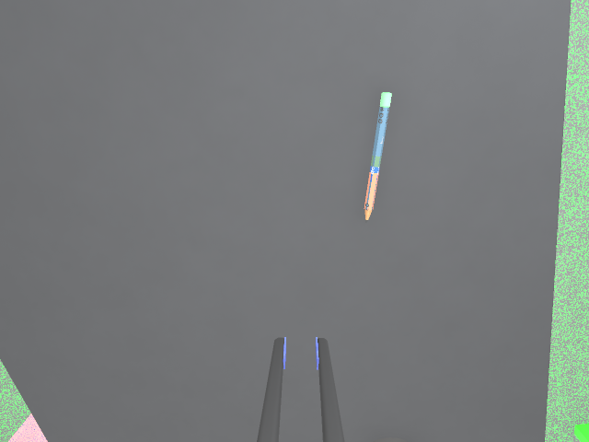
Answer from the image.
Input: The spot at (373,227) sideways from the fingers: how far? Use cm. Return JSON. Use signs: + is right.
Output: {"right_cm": 8.3}
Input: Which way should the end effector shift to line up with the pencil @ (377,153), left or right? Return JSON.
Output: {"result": "right"}
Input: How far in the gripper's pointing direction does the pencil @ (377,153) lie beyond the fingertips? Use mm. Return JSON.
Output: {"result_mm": 247}
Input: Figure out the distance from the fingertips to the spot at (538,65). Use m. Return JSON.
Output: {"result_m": 0.370}
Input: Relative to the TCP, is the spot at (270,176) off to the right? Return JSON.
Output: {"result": false}
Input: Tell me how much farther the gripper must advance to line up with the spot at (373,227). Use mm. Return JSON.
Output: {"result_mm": 255}
